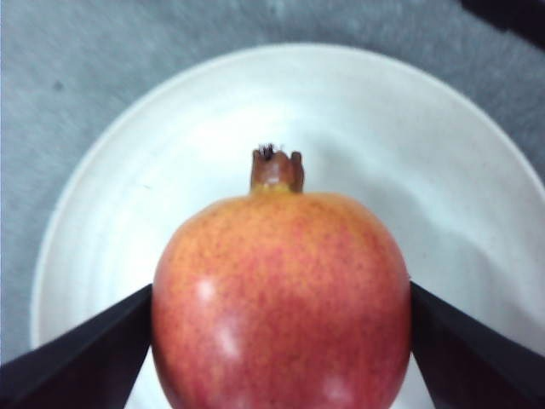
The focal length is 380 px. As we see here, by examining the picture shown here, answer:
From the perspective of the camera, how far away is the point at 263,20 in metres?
0.19

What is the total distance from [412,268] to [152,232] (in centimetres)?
11.4

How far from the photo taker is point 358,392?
87 mm

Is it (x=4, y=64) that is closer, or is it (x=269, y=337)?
(x=269, y=337)

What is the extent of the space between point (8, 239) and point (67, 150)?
0.05 m

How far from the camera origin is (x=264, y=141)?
176 mm

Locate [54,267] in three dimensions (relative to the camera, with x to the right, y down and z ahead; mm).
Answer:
(-96, 27, 164)

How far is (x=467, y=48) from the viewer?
0.556ft

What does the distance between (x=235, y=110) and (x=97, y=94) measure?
0.08 metres

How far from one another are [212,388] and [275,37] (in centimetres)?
16.0

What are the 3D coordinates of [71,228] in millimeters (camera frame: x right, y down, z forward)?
(-89, 11, 166)

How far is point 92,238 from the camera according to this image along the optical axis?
0.17m

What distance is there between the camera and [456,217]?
0.520ft

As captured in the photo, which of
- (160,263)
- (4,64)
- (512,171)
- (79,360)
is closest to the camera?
(79,360)

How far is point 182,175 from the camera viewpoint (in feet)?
0.58

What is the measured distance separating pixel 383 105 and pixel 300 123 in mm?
37

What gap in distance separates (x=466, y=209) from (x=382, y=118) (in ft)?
0.17

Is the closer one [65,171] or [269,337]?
[269,337]

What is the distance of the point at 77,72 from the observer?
7.97 inches

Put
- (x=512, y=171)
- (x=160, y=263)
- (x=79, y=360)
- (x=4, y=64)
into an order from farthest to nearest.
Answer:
(x=4, y=64) → (x=512, y=171) → (x=160, y=263) → (x=79, y=360)

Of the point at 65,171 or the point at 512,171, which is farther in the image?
the point at 65,171

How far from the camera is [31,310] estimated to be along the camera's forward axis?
7.32 inches

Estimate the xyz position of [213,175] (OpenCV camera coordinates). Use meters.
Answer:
(-0.031, -0.013, 0.179)
